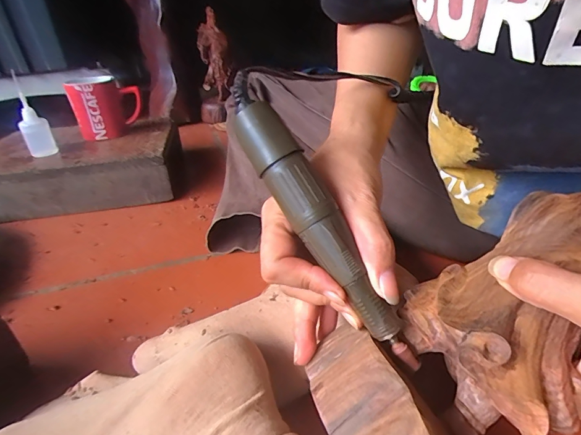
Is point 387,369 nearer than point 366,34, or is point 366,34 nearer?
point 387,369

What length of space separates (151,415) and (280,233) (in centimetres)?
12.2

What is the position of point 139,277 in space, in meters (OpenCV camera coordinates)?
(-0.169, 0.068, 0.402)

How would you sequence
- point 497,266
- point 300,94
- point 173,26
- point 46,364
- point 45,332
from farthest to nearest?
point 173,26
point 300,94
point 45,332
point 46,364
point 497,266

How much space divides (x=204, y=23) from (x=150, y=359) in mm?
804

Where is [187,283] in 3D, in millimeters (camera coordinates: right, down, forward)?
(-112, 71, 388)

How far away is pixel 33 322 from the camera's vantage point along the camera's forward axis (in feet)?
1.142

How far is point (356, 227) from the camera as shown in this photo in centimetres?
19.4

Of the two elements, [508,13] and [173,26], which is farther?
[173,26]

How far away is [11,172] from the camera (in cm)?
49.2

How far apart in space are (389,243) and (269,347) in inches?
4.67

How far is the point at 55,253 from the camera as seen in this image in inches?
17.60

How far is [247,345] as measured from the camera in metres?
0.222

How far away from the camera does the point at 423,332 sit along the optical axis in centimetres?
19.7

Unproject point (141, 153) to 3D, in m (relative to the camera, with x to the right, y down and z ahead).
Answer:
(-0.223, -0.096, 0.535)

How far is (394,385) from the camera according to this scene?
16.7 cm

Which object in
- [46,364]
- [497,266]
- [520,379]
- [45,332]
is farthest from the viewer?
[45,332]

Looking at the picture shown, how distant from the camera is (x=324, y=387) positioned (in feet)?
0.592

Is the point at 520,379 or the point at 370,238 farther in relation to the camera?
the point at 370,238

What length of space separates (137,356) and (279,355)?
0.106 metres

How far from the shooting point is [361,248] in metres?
0.190

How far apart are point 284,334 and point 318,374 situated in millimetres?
64
